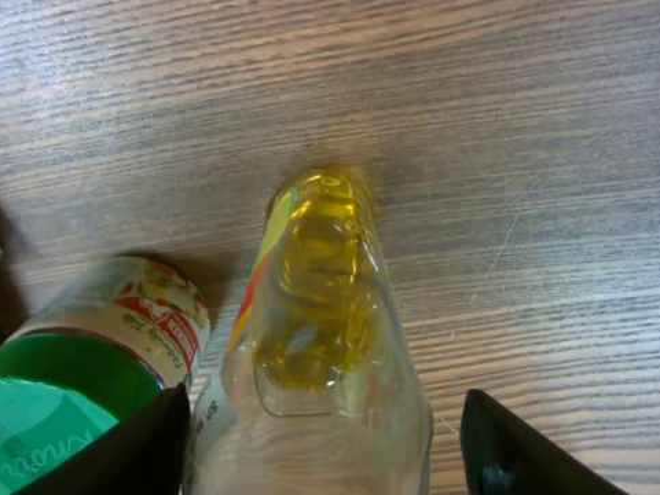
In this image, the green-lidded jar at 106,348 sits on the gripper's left.
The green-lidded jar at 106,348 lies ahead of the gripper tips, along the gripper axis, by 1.7 inches.
